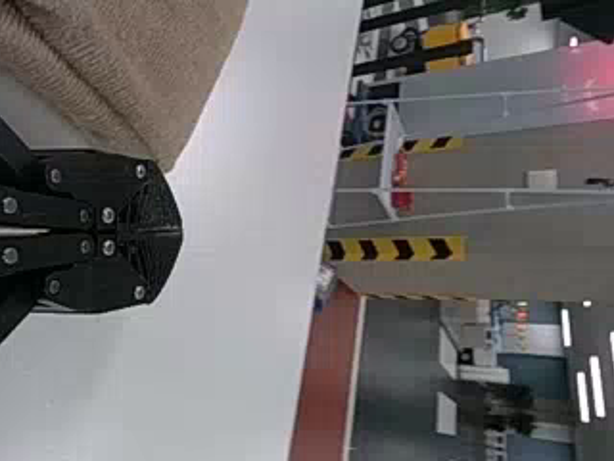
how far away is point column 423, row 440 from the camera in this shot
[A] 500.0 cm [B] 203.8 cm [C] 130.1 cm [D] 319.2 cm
A
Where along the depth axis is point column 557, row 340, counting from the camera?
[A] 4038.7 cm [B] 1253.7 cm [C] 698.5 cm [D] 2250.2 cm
B
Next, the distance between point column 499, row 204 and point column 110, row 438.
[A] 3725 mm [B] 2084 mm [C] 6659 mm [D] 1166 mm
B
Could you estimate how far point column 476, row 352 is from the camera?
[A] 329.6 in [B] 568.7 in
A
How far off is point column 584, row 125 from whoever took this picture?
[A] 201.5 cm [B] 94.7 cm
A
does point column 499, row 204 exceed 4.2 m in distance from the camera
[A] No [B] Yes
A
